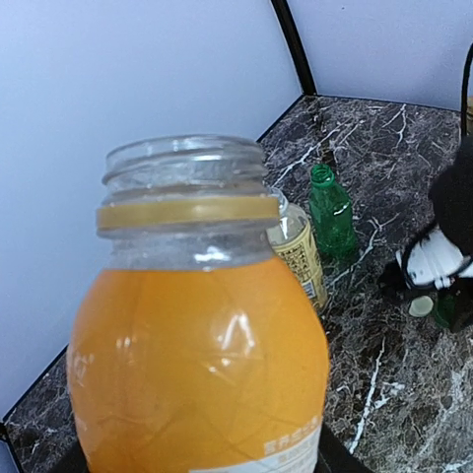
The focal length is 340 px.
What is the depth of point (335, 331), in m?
0.42
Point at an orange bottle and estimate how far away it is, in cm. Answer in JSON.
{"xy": [199, 360], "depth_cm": 5.0}
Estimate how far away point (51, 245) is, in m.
0.57
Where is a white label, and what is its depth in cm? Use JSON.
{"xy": [298, 458], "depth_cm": 5.5}
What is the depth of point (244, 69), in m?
0.75
